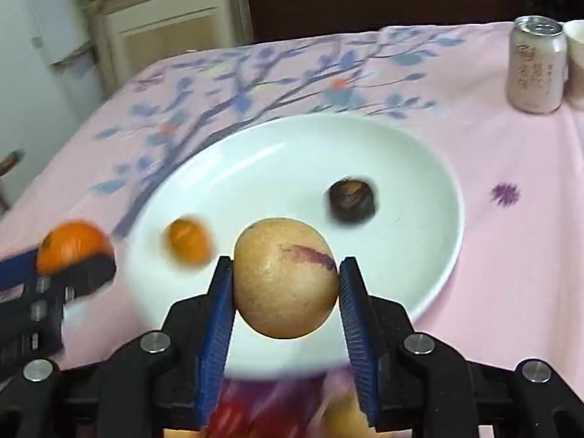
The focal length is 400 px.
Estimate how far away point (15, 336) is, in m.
0.104
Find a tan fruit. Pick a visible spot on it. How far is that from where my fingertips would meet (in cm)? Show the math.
Where the fingertips would meet: at (292, 278), depth ≈ 12.9 cm
Tan fruit: at (285, 286), depth ≈ 11.2 cm
Ahead = object depth - fingertip depth = 11.2 - 12.9 = -1.7 cm
Right of the fingertips ≈ -0.2 cm
Down from the fingertips ≈ -0.2 cm
Distance = sqrt(ahead^2 + right^2 + down^2) = sqrt((-1.7)^2 + (-0.2)^2 + (-0.2)^2) = 1.7 cm
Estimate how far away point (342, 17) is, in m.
1.096
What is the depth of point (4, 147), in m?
1.103
